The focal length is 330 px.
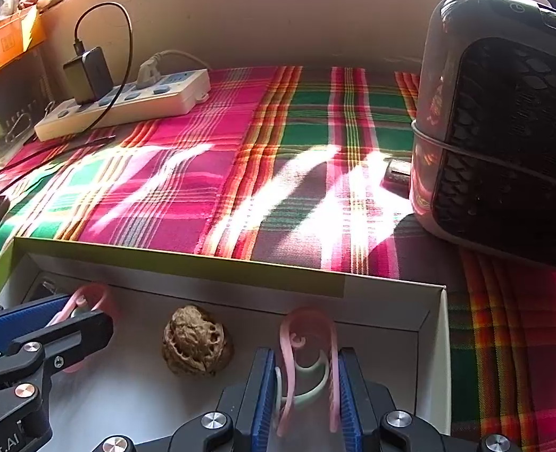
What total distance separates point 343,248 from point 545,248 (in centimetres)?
10.7

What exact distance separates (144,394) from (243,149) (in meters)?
0.183

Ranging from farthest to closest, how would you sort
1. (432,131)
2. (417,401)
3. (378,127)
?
(378,127)
(432,131)
(417,401)

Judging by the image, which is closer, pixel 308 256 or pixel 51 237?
pixel 308 256

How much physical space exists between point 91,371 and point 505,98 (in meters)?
0.215

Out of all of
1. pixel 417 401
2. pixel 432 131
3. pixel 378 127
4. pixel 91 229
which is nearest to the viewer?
pixel 417 401

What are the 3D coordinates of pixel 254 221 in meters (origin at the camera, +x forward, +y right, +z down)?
(0.188, -0.013, -0.003)

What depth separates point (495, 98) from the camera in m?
0.098

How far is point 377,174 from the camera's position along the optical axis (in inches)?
8.29

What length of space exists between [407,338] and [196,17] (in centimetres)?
46.8

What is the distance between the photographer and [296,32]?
38.3 cm

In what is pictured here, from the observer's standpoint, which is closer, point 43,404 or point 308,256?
point 43,404

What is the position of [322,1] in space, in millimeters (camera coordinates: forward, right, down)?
(347, 49, -291)

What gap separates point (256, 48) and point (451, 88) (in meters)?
0.368

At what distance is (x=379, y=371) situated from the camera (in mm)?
117

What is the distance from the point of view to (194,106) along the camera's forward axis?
0.324 metres

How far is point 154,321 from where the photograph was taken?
0.145 meters

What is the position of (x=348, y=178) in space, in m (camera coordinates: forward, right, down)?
(0.207, 0.045, -0.031)

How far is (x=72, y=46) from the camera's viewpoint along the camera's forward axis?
421 mm

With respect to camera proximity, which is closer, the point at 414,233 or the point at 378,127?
the point at 414,233

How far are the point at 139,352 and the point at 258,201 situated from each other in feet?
0.364

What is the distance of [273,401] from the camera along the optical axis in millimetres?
95

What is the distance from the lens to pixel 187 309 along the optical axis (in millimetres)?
120
